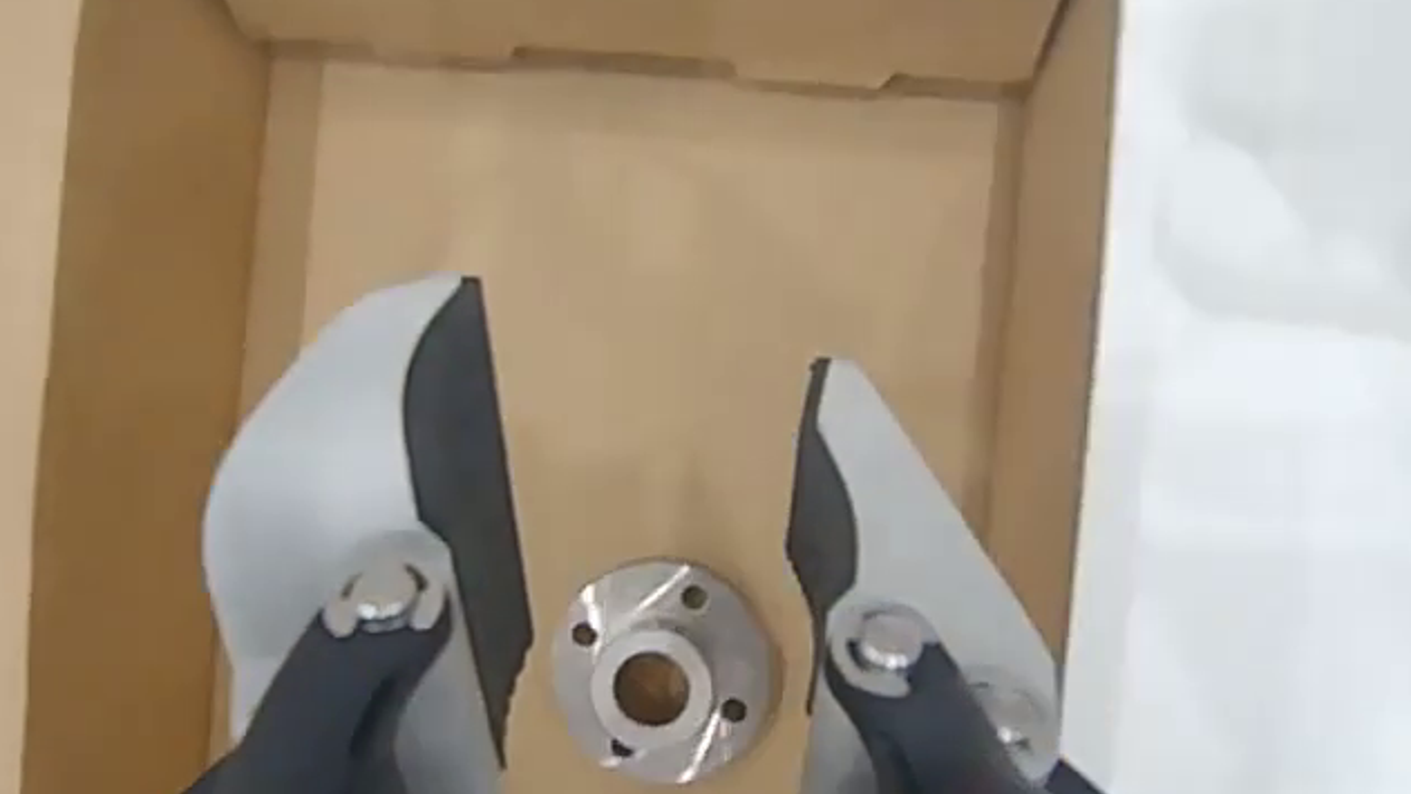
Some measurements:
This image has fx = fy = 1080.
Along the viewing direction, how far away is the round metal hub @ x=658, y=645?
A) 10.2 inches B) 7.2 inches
A) 10.2 inches
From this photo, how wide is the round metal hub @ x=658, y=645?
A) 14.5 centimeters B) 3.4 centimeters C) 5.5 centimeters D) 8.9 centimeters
C) 5.5 centimeters
